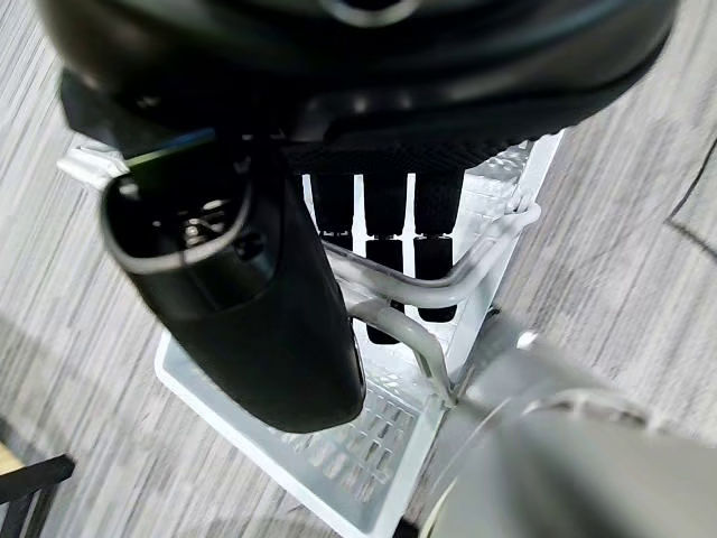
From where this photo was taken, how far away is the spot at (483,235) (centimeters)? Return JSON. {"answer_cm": 14}
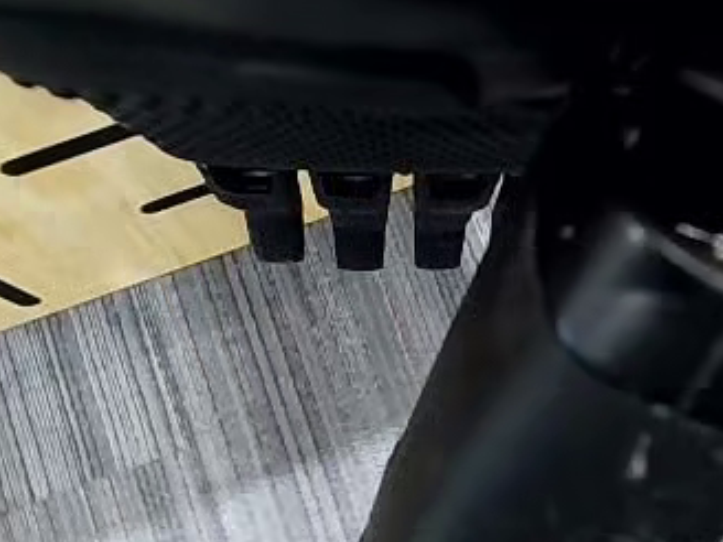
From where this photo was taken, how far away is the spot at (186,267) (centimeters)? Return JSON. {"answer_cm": 67}
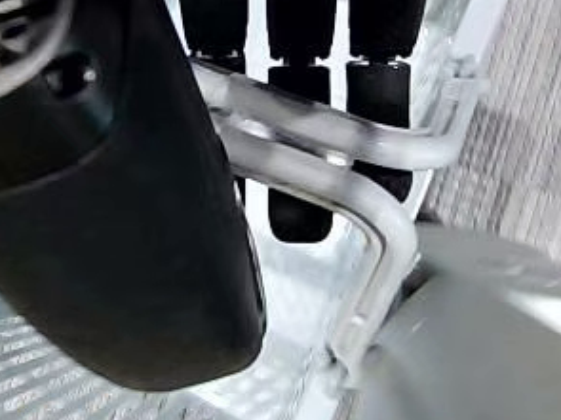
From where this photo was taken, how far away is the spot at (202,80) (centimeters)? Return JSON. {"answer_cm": 10}
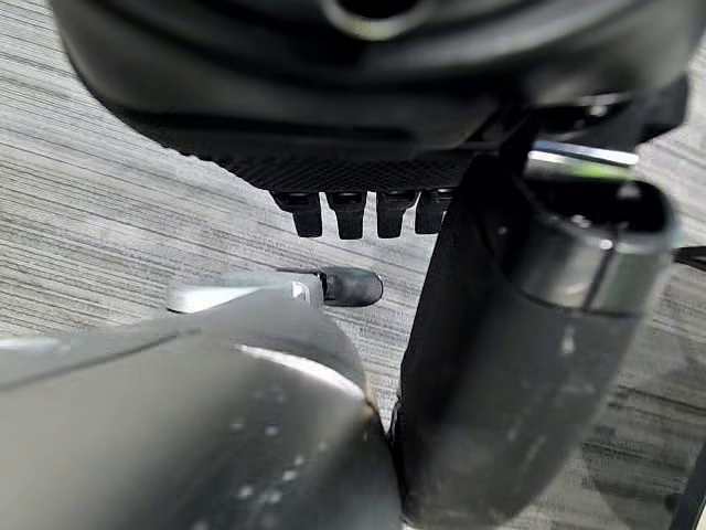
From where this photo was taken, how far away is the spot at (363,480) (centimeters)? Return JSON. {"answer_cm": 7}
